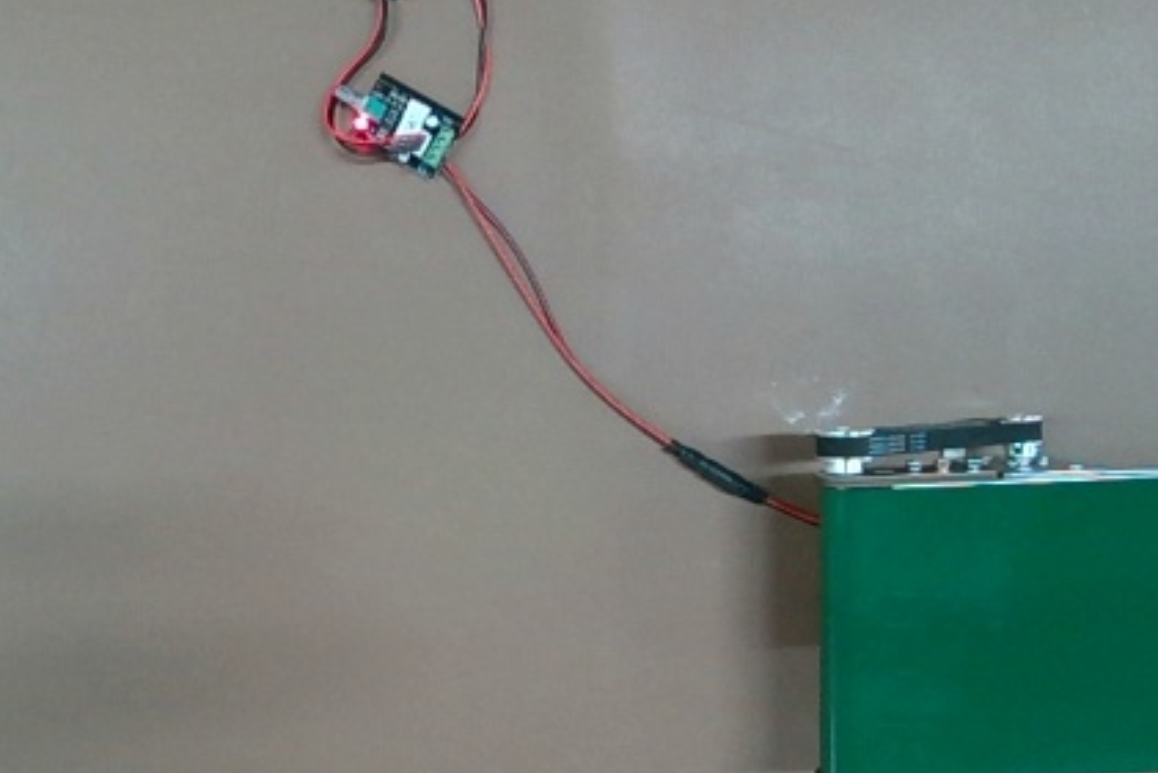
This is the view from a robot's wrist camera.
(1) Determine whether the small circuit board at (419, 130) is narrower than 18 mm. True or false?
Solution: false
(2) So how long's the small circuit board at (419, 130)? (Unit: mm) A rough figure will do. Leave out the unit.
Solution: 51
